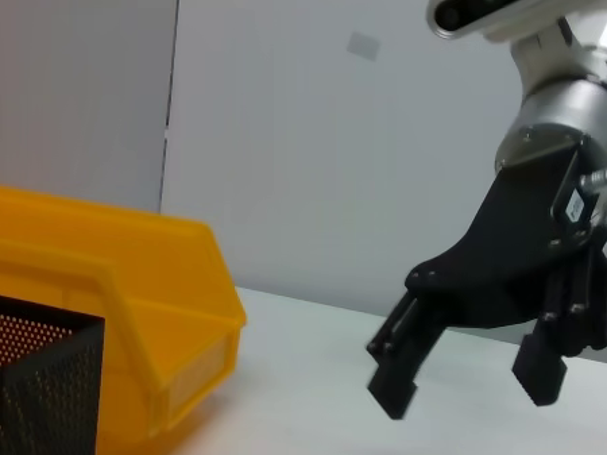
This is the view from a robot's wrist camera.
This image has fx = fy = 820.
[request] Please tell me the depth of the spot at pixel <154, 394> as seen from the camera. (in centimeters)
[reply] 42.5
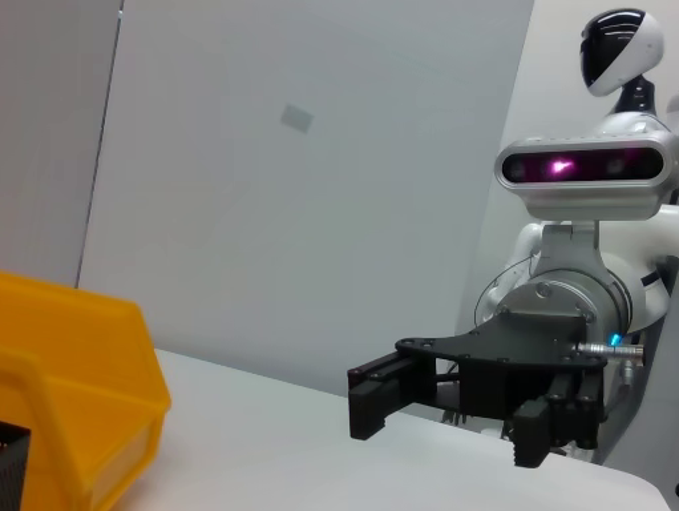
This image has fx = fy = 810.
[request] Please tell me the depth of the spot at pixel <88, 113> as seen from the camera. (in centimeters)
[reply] 78.1
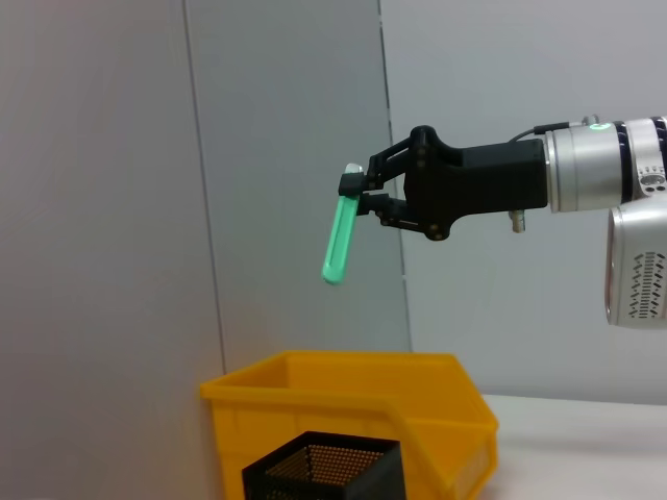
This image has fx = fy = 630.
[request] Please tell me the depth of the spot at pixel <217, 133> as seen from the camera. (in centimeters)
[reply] 58.8
